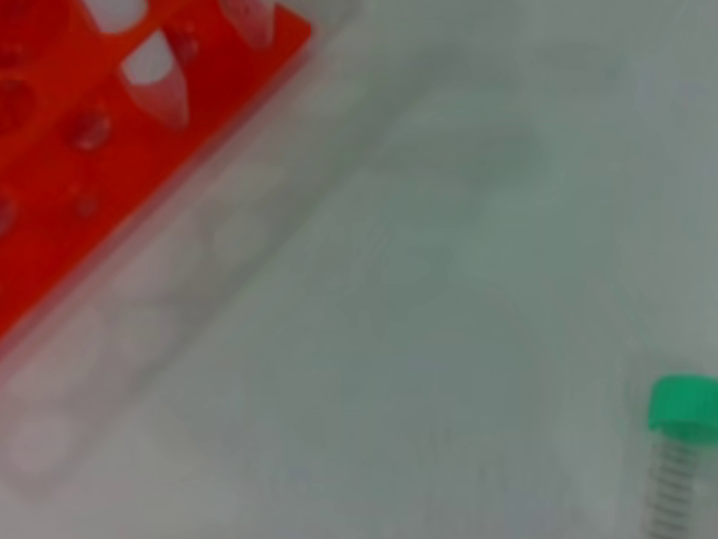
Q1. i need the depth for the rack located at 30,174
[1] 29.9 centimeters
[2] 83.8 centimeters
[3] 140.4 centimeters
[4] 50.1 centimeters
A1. [1] 29.9 centimeters

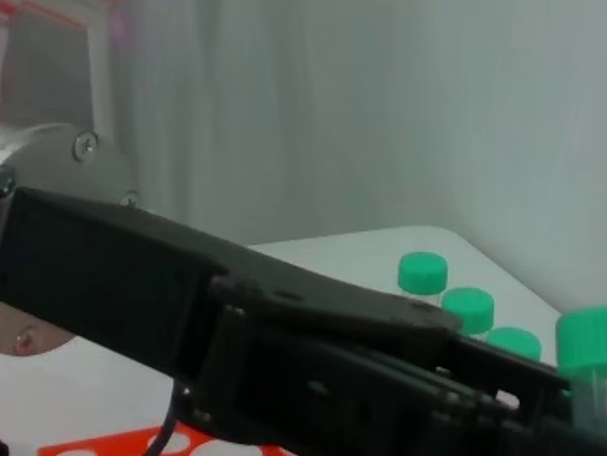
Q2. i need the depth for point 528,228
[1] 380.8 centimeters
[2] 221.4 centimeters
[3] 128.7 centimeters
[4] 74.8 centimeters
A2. [4] 74.8 centimeters

